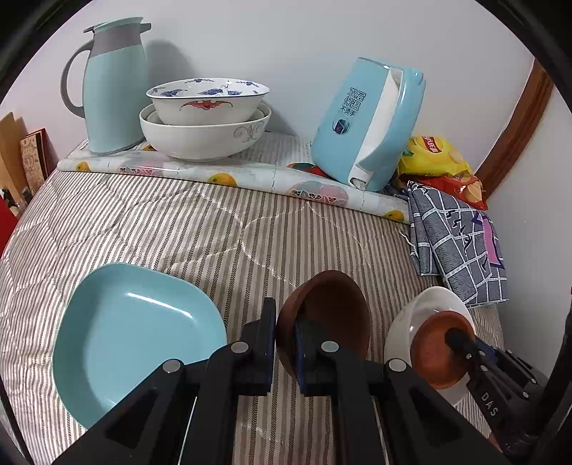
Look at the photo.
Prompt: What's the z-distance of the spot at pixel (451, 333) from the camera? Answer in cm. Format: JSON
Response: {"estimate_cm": 14.1}

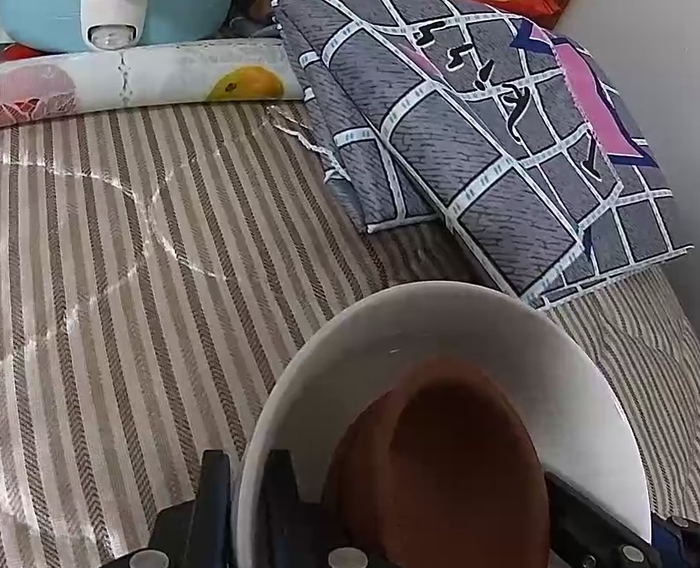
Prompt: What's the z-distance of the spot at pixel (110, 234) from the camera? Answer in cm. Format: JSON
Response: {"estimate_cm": 17.1}

